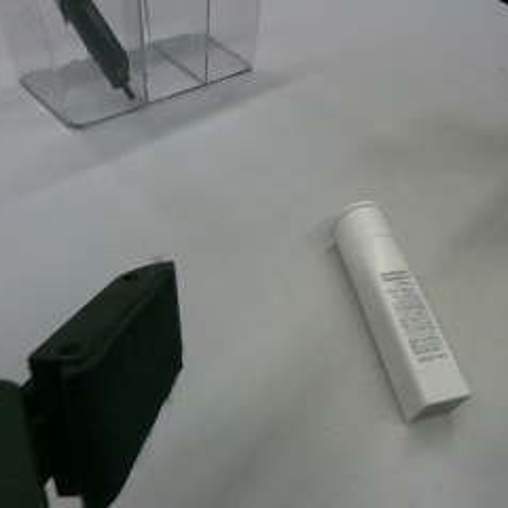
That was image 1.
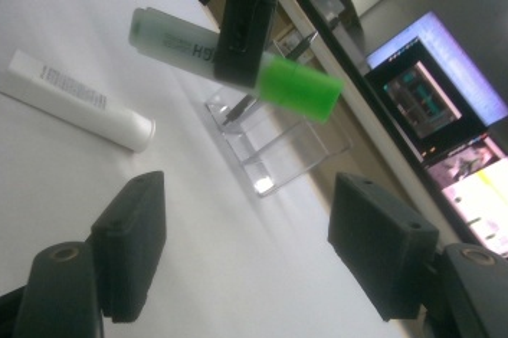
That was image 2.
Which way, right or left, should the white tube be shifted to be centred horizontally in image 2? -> right
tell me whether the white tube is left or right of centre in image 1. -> right
